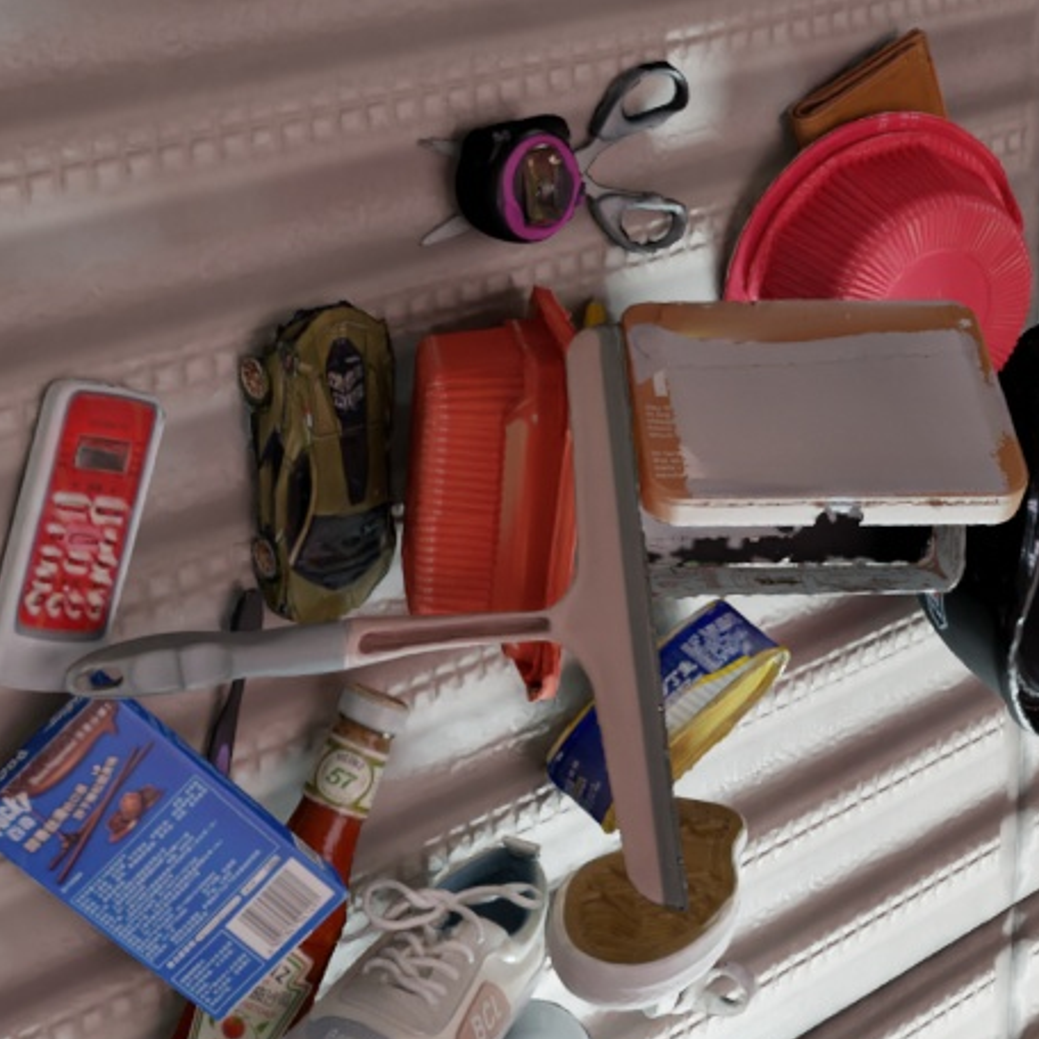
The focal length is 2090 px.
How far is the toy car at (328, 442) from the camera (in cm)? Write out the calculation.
Endpoints: (314, 306), (336, 619)
Real size ≈ 14.5 cm
Apparent size = sqrt((336 - 314)^2 + (619 - 306)^2) = 314 px
Distance from the camera = focal length * real size / apparent size = 2090 * 14.5 / 314 = 96.5 cm
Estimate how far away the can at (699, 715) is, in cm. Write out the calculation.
Endpoints: (568, 797), (761, 629)
Real size ≈ 13.8 cm
Apparent size = sqrt((761 - 568)^2 + (797 - 629)^2) = 256 px
Distance from the camera = focal length * real size / apparent size = 2090 * 13.8 / 256 = 112.7 cm
